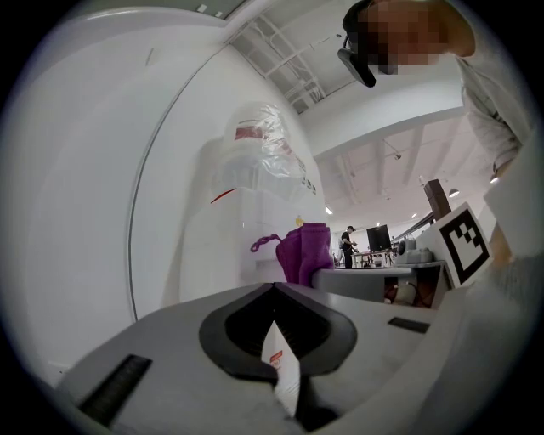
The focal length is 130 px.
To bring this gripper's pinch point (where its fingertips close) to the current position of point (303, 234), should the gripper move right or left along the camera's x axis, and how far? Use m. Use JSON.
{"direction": "right", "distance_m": 0.025}

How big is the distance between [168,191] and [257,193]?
30.6 centimetres

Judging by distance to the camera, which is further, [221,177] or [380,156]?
[380,156]

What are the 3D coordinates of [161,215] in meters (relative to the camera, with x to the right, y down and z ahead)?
(-0.296, -0.005, 0.280)

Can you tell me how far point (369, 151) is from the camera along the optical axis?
9.178ft

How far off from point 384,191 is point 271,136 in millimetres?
6217

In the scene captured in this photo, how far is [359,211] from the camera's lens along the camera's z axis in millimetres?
5465

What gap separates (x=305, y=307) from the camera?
0.065m

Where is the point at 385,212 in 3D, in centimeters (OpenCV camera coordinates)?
(513.8, -20.4, 469.7)

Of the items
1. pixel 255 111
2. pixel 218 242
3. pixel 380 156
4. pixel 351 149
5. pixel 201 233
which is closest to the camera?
pixel 218 242

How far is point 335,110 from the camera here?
5.413 ft

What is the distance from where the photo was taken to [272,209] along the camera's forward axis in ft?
0.627

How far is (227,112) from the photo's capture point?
0.557 meters

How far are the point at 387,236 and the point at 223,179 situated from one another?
9.410ft

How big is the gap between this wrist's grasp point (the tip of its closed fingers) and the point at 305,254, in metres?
0.038

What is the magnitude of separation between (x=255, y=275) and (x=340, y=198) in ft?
19.493

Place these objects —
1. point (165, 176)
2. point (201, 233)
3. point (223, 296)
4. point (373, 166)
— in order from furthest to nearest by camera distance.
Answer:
point (373, 166) → point (165, 176) → point (201, 233) → point (223, 296)

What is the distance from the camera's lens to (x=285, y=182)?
1.055 feet

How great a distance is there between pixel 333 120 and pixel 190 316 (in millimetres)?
2503

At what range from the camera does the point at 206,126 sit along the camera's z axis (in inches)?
17.49

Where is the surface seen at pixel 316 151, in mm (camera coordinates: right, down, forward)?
(674, -1005, 1768)

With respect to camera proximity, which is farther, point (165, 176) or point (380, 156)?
point (380, 156)

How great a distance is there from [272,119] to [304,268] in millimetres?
476

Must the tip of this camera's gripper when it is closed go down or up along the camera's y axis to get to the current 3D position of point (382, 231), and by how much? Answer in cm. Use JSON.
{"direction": "down", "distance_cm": 22.3}

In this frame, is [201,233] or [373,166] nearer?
[201,233]

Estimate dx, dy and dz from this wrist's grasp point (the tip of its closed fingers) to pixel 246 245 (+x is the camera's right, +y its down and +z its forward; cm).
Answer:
(-3.8, -2.0, 3.4)

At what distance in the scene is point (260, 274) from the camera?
0.151 m
